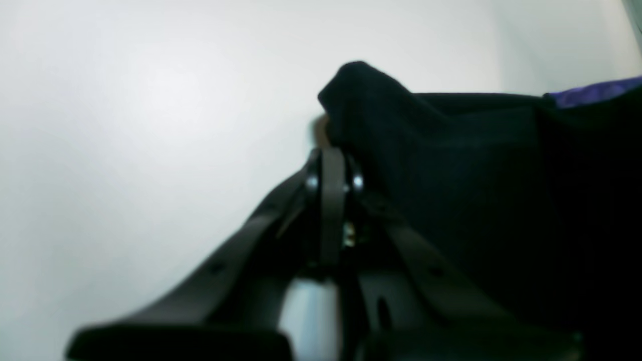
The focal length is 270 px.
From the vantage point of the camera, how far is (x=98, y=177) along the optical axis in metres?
0.09

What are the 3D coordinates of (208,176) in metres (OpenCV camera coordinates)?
(-0.046, -0.003, 0.107)

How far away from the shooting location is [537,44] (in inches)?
8.06

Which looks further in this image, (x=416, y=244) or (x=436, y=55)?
(x=436, y=55)

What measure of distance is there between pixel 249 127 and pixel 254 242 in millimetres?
60

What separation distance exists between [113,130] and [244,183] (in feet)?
0.16

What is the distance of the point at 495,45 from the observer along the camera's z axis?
0.19 meters

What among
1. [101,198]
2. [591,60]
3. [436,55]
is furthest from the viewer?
[591,60]

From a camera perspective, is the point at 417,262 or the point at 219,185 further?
the point at 219,185

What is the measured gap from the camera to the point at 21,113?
0.09 m

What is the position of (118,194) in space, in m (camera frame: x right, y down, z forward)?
(-0.073, 0.004, 0.095)

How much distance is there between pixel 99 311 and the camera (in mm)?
90

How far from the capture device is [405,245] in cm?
7.4

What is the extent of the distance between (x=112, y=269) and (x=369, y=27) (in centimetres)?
15.9

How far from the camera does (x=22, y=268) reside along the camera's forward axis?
3.27 inches

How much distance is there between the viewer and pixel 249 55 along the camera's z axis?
11.8 cm

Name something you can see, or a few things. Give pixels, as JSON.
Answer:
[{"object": "purple strip", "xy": [591, 92]}]
